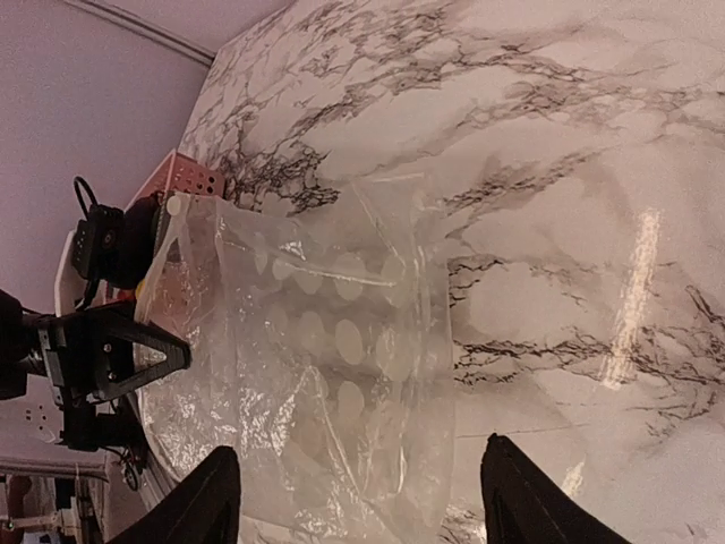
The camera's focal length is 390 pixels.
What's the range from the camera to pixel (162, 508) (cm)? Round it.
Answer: ~6 cm
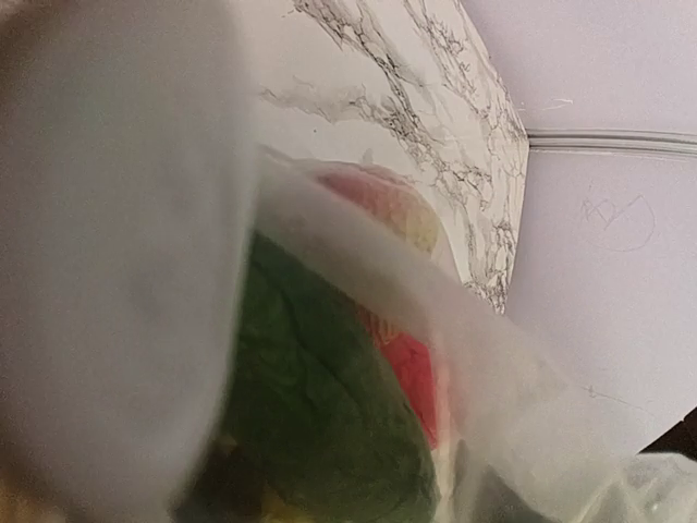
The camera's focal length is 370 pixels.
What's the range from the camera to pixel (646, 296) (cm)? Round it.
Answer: ~47 cm
